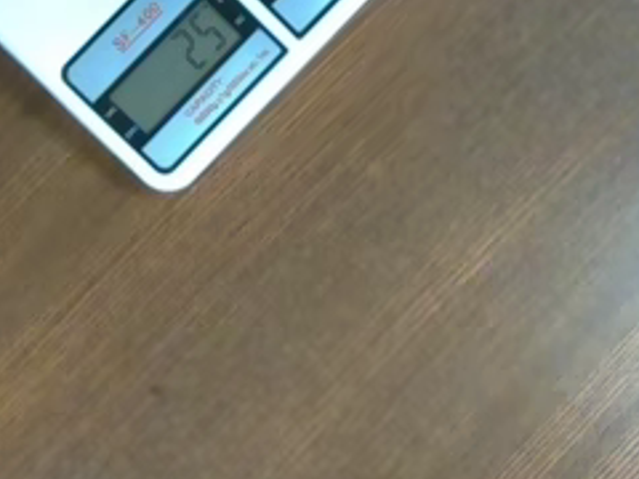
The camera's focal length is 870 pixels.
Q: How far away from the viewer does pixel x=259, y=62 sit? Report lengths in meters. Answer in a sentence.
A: In camera coordinates, pixel x=259, y=62 has a depth of 0.334 meters.
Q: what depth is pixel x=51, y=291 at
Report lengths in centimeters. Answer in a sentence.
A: In this image, the depth of pixel x=51, y=291 is roughly 33.7 centimeters.
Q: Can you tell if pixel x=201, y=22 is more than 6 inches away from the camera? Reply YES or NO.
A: YES
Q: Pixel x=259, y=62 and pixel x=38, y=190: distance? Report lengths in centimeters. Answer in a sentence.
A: In the real scene, pixel x=259, y=62 and pixel x=38, y=190 are separated by 10.1 centimeters, point to point.
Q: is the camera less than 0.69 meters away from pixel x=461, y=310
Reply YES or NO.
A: YES
